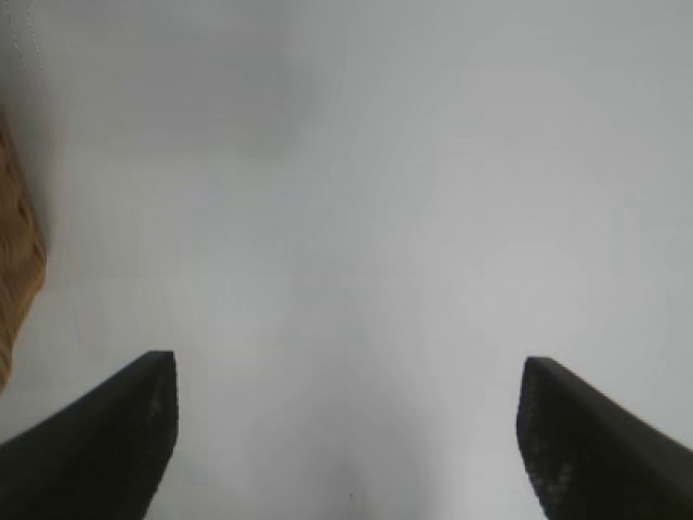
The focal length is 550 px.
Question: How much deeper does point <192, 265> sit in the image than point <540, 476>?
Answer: Roughly 0.188 meters.

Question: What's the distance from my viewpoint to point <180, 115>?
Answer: Roughly 0.284 meters.

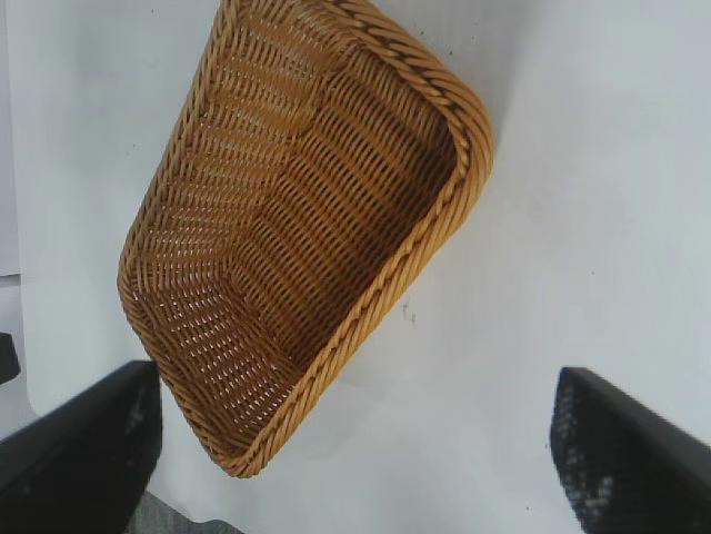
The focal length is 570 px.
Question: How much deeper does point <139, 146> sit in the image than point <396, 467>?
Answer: Roughly 0.130 meters.

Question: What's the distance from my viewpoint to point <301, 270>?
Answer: Roughly 0.392 meters.

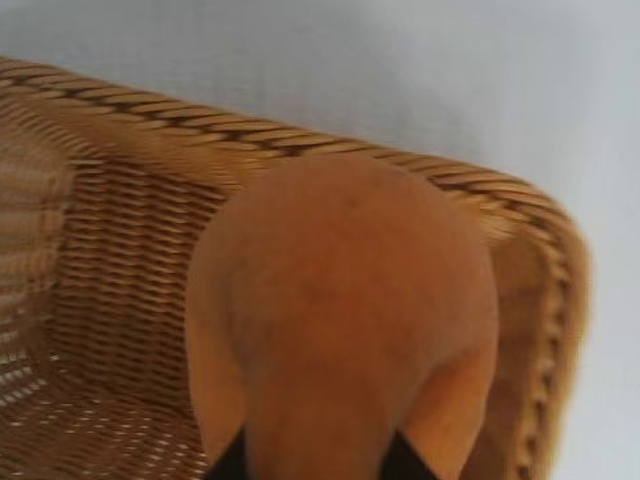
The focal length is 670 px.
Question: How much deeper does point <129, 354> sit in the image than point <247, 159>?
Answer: Roughly 0.079 meters.

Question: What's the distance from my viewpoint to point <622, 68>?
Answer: Roughly 0.310 meters.

